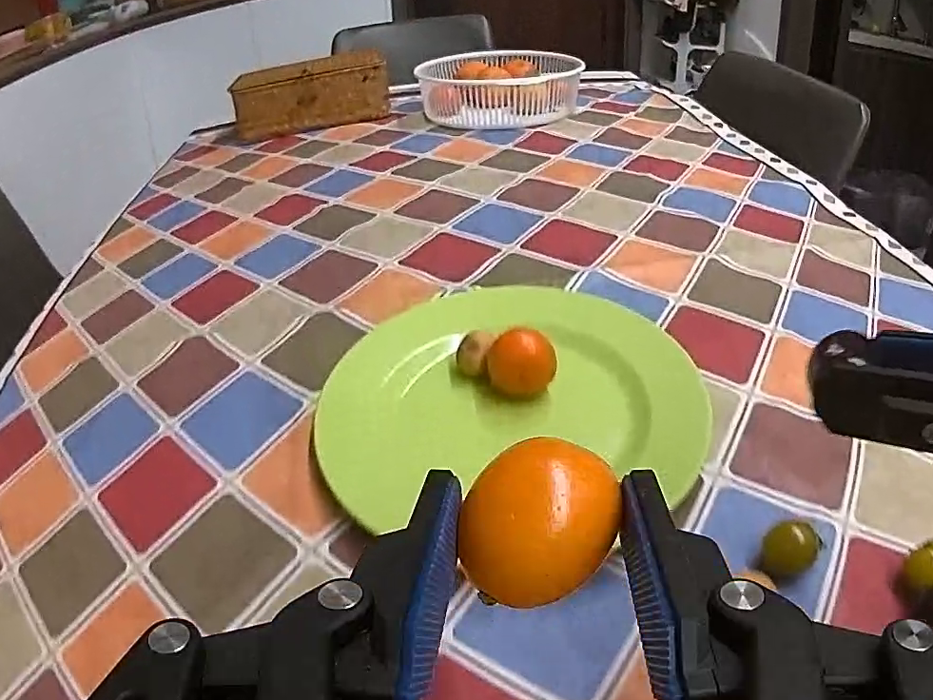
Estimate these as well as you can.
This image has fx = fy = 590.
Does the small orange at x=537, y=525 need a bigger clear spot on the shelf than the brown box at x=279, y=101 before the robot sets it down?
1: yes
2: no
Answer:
2
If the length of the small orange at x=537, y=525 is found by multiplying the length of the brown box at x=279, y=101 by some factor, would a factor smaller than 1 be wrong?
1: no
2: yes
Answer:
1
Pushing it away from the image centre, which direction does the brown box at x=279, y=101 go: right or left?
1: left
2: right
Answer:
1
